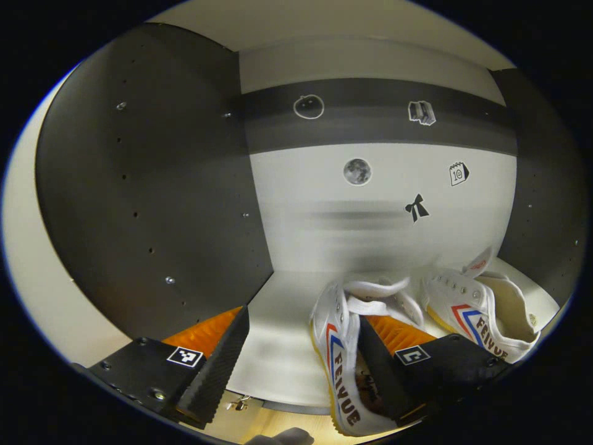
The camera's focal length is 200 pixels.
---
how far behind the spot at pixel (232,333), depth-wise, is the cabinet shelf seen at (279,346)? 6.4 centimeters.
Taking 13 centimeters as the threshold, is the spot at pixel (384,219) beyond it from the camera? Yes.
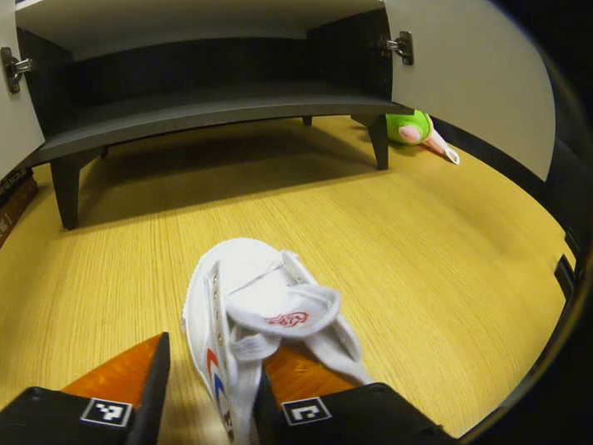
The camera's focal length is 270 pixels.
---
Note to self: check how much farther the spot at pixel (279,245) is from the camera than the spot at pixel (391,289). 3.4 centimeters.
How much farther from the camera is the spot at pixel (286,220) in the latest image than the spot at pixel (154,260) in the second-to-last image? 16.4 centimeters.
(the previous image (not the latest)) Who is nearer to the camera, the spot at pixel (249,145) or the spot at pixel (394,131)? The spot at pixel (394,131).
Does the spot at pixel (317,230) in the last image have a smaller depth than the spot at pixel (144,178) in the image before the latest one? No.
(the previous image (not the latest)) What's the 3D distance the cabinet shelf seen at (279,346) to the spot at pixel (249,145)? 28.5 centimeters.
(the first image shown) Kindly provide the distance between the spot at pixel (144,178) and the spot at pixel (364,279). 32.5 centimeters.
